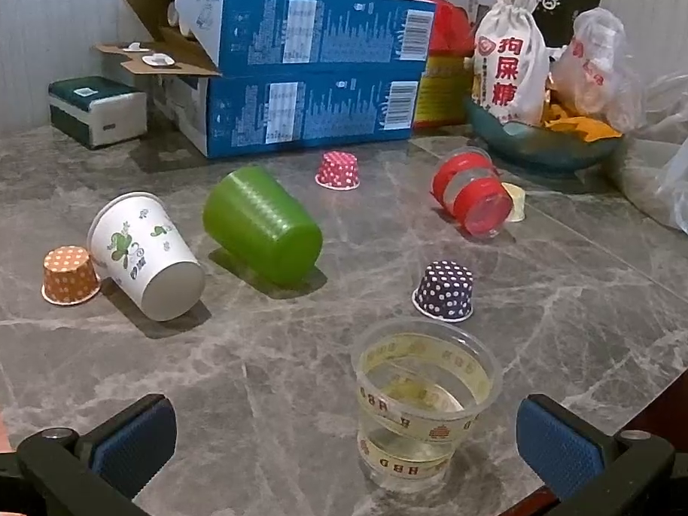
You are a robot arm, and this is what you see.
the green plastic cup at (251,215) overall length = 102 mm
the green plastic cup at (251,215) est. width = 66 mm
